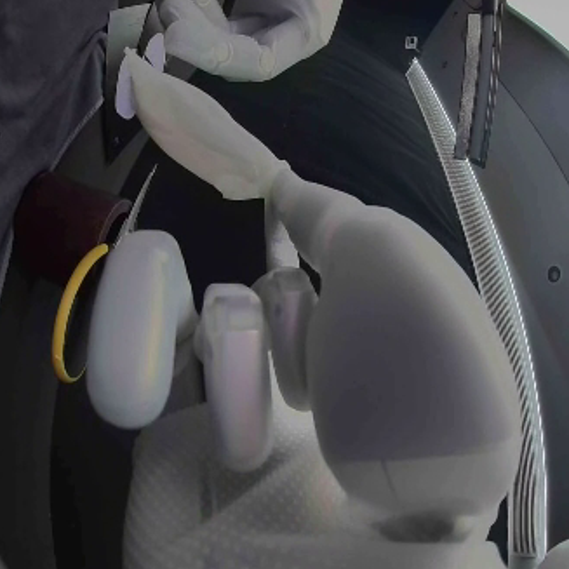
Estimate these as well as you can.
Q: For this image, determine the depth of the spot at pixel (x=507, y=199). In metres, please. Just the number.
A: 1.030
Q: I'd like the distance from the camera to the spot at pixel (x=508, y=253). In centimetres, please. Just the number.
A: 102.4
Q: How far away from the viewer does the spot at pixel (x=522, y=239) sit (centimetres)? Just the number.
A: 92.6
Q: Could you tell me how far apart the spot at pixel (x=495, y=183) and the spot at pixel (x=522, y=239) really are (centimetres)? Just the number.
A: 40.4
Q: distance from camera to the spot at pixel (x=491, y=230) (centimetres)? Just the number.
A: 112.8
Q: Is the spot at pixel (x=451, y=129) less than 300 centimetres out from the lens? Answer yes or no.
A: yes
